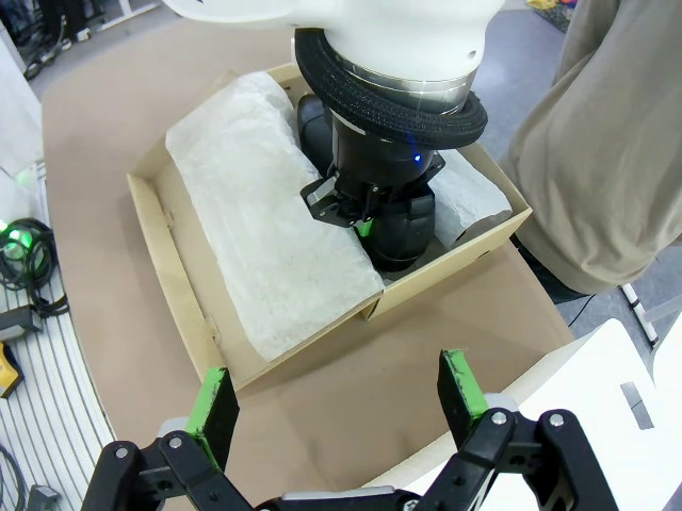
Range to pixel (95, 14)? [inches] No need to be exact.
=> Roughly 74in.
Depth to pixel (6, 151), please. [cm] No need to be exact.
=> Depth: 111cm.
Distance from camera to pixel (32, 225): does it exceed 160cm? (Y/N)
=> N
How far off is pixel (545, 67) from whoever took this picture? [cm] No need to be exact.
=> It's 185cm away.
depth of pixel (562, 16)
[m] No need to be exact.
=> 2.06m.
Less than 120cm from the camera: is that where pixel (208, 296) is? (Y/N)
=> Y
